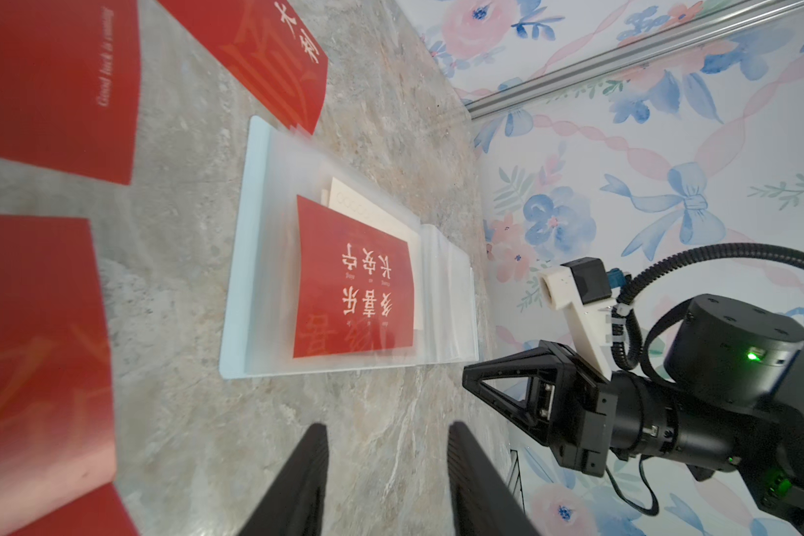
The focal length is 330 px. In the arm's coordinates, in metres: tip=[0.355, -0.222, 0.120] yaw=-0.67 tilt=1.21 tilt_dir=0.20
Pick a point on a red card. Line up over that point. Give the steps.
Red card: at (31, 14)
Where the gripper would land: (182, 411)
Offset right in the picture ≈ -0.084 m
Offset up in the picture ≈ 0.129 m
Picture right, in the arm's axes = (cos(yaw), sin(yaw)) = (cos(-0.67), sin(-0.67)) = (0.784, -0.621)
Picture up, in the arm's axes = (-sin(yaw), cos(yaw)) = (0.621, 0.784)
Move = offset right * picture right + offset up * picture up = -0.084 * (0.784, -0.621) + 0.129 * (0.621, 0.784) = (0.014, 0.153) m
New position = tip + move = (0.355, -0.222) + (0.014, 0.153) = (0.369, -0.069) m
Distance to move = sqrt(0.014^2 + 0.153^2) = 0.154 m
Lined up to begin with (within 0.02 m)? 0.154 >= 0.02, so no
